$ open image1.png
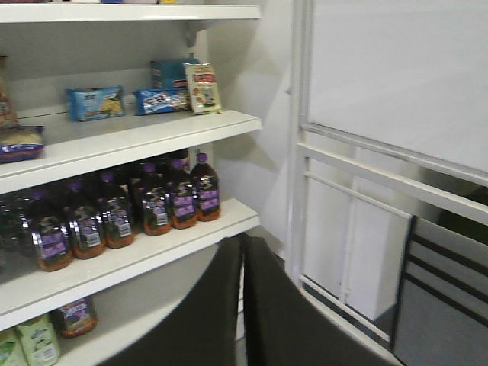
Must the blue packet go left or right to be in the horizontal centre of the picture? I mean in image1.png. Right.
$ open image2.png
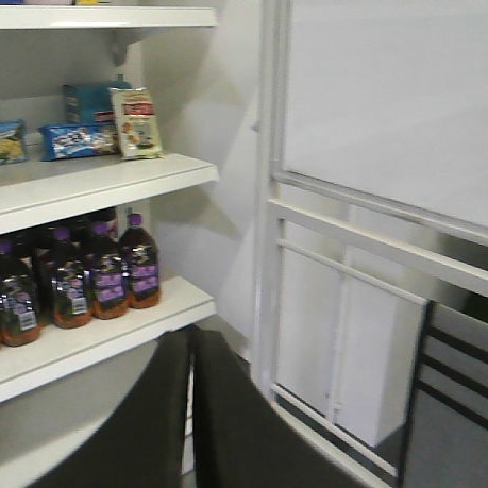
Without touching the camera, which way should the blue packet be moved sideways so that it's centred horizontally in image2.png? Right.
